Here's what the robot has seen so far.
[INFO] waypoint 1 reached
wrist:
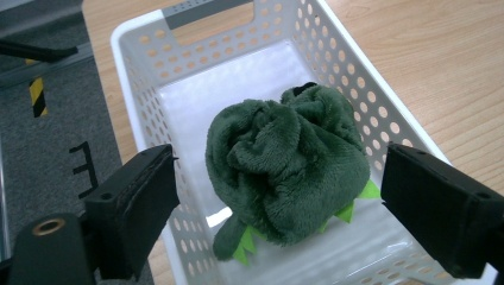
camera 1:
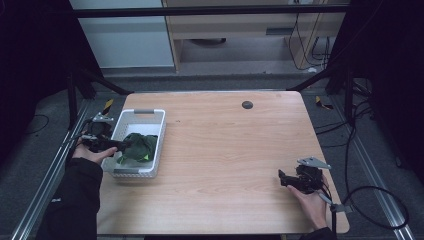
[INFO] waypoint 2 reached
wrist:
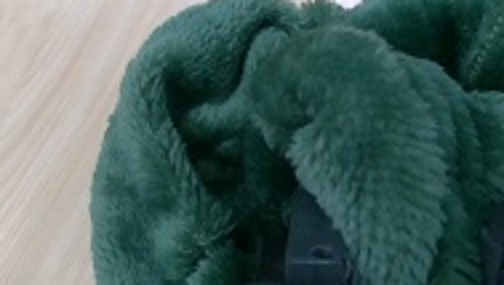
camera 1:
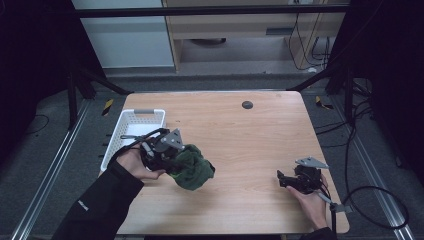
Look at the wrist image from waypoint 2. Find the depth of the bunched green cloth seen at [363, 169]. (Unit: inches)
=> From where the picture was taken, the bunched green cloth seen at [363, 169] is about 2.9 in away.
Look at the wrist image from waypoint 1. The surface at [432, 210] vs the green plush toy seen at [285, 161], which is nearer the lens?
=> The nearer to the camera, of the surface at [432, 210] and the green plush toy seen at [285, 161], is the surface at [432, 210].
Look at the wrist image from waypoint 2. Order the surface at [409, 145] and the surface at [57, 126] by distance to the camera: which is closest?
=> Looking at the surface at [409, 145] and the surface at [57, 126], what sits nearer the lens is the surface at [409, 145].
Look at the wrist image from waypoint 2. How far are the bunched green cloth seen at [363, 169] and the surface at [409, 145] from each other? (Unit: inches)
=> The vector from the bunched green cloth seen at [363, 169] to the surface at [409, 145] has a length of 0.3 in.
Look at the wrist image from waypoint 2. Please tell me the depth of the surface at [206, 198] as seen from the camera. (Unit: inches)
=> The range from the camera to the surface at [206, 198] is 3.7 in.
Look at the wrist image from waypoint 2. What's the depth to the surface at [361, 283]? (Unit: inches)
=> In camera coordinates, the surface at [361, 283] has a depth of 3.0 in.
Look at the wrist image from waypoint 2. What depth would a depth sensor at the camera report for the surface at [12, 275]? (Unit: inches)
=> The distance between the lens and the surface at [12, 275] is 12.4 in.
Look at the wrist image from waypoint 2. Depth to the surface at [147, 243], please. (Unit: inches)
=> The surface at [147, 243] sits 3.8 in from the camera.
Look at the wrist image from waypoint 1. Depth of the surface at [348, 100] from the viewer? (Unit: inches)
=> The distance from the camera to the surface at [348, 100] is 8.6 in.
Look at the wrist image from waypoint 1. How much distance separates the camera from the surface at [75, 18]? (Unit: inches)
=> The surface at [75, 18] appears at a camera distance of 44.7 in.
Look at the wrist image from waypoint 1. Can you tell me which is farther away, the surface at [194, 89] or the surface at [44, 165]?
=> In terms of distance to the camera, between the surface at [194, 89] and the surface at [44, 165] the larger belongs to the surface at [44, 165].
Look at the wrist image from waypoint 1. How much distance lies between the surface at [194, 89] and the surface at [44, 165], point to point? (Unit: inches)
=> Measured in 3D, the distance from the surface at [194, 89] to the surface at [44, 165] is 36.4 in.
